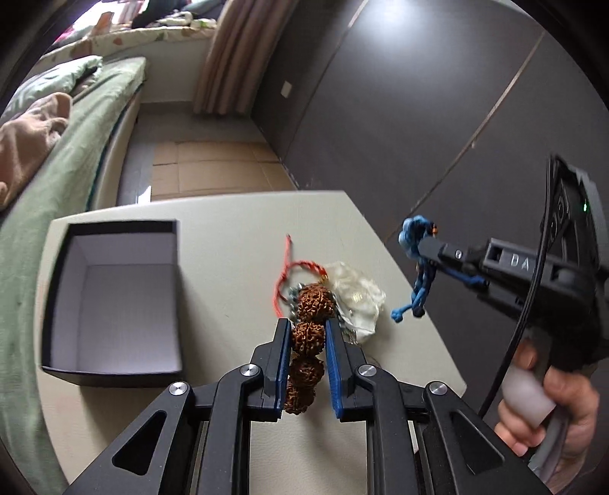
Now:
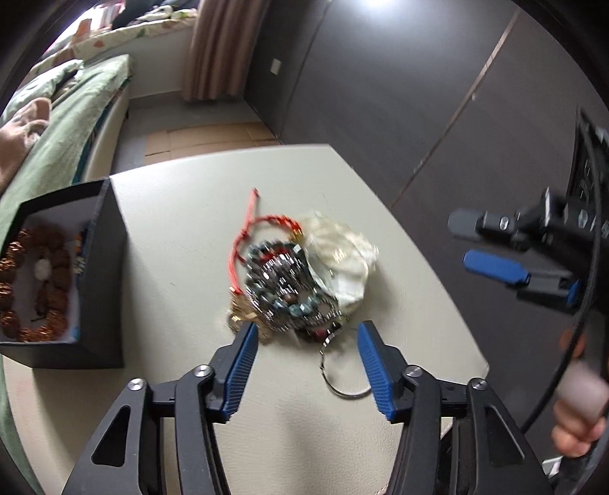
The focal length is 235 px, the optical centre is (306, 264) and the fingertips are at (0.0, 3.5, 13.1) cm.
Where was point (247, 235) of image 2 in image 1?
[286, 277]
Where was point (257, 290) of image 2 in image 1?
[298, 323]
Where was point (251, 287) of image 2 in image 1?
[293, 322]
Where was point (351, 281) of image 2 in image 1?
[366, 319]
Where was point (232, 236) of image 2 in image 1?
[273, 277]
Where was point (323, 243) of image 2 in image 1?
[345, 288]
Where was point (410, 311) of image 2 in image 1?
[408, 344]
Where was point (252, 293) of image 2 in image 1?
[294, 325]
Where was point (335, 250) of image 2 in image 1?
[354, 294]
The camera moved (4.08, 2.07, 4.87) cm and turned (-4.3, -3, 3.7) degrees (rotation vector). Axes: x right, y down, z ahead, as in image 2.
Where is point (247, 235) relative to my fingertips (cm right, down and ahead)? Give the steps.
Same point in image 1: (286, 277)
Lens distortion: small
Corrected for the turn = (286, 277) rotated by (4.3, 3, -3.7) degrees = (299, 260)
Disparity in x = 299 - 247 = 52 px
Pixels from centre = 299 - 306 = -7 px
Depth = (focal length × move right - pixels from centre × move ahead) / disparity = (235 × 4.08 - (-7) × 4.87) / 52 = (958.8 - (-34.09)) / 52 = 992.89 / 52 = 19.1 cm
Right of the camera = (x - centre x) × depth / focal length = (247 - 306) × 19.1 / 235 = -4.8 cm
Down from the camera = (y - centre y) × depth / focal length = (235 - 264) × 19.1 / 235 = -2.4 cm
From the fingertips = (right, down, depth) - fingertips = (-4.8, -2.4, 19.1) - (0.0, 3.5, 13.1) = (-4.8, -5.9, 6.0) cm
If I closed now, would that point be between the fingertips? no
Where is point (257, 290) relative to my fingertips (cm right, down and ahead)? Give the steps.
Same point in image 1: (298, 323)
Lens distortion: small
Corrected for the turn = (298, 323) rotated by (4.3, 3, -3.7) degrees = (314, 305)
Disparity in x = 314 - 257 = 57 px
Pixels from centre = 314 - 306 = 8 px
Depth = (focal length × move right - pixels from centre × move ahead) / disparity = (235 × 4.08 - 8 × 4.87) / 57 = (958.8 - 38.96) / 57 = 919.84 / 57 = 16.1 cm
Right of the camera = (x - centre x) × depth / focal length = (257 - 306) × 16.1 / 235 = -3.4 cm
Down from the camera = (y - centre y) × depth / focal length = (290 - 264) × 16.1 / 235 = 1.8 cm
From the fingertips = (right, down, depth) - fingertips = (-3.4, 1.8, 16.1) - (0.0, 3.5, 13.1) = (-3.4, -1.7, 3.0) cm
If I closed now, would that point be between the fingertips? no
